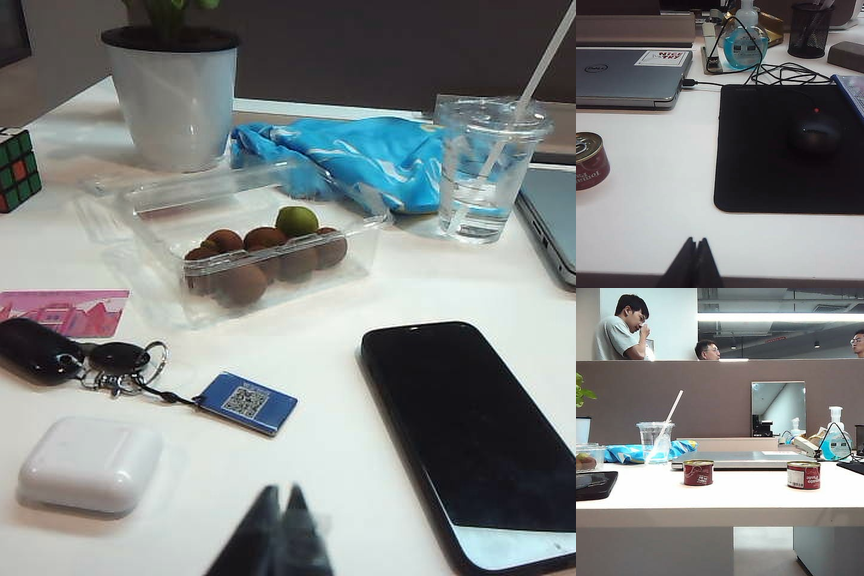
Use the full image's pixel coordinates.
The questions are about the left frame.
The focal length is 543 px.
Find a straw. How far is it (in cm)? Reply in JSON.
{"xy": [487, 168], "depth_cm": 44.8}
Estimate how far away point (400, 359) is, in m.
0.33
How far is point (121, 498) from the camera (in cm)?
23.7
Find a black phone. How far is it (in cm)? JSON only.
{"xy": [487, 438], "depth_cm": 28.2}
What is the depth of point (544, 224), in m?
0.48
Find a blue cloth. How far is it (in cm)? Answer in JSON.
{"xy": [343, 149], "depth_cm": 56.0}
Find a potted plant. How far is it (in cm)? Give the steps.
Pixel: (175, 90)
Endpoints: (114, 86), (234, 86)
Size in the image = 234 − 114 = 120 px
Actual size ≈ 11.5 cm
Distance = focal length × actual size ÷ size in the image = 543 × 11.5 ÷ 120 = 52.0 cm
